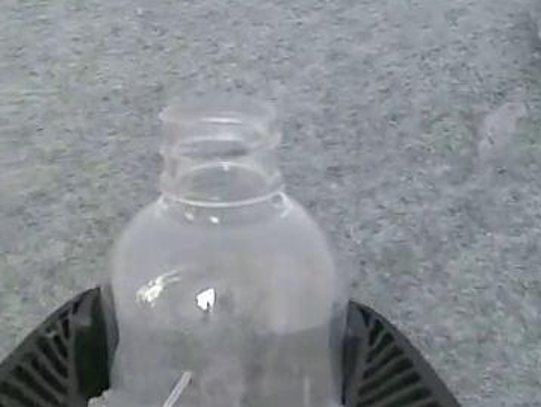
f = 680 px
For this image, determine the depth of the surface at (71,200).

approximately 12.6 inches

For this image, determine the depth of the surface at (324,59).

approximately 15.2 inches

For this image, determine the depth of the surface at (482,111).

approximately 14.0 inches

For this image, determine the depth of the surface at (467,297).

approximately 11.2 inches

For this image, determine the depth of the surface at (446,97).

approximately 14.3 inches

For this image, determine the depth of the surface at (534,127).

approximately 13.7 inches

